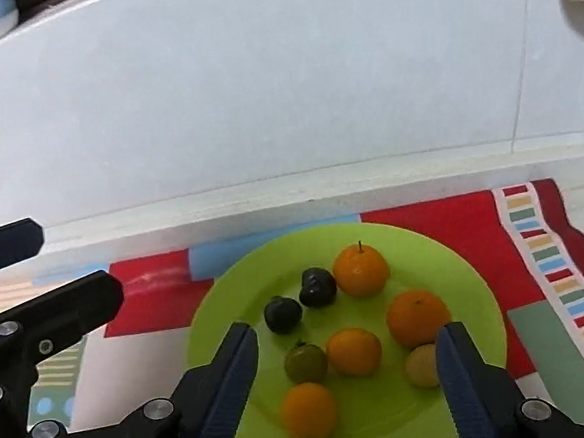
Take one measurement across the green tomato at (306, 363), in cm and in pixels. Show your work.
True size ~ 2.8 cm
Opposite edges: (283, 365), (327, 362)
Size in the image = sqrt((327 - 283)**2 + (365 - 362)**2) = 44 px
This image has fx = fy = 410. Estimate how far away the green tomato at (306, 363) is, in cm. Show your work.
Depth = focal length * true size / size in the image = 410 * 2.8 / 44 = 26.1 cm
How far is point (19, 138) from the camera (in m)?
0.265
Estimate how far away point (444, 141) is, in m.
0.351
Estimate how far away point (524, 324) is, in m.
0.276
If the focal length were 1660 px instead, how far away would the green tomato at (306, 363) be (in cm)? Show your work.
Depth = focal length * true size / size in the image = 1660 * 2.8 / 44 = 105.6 cm
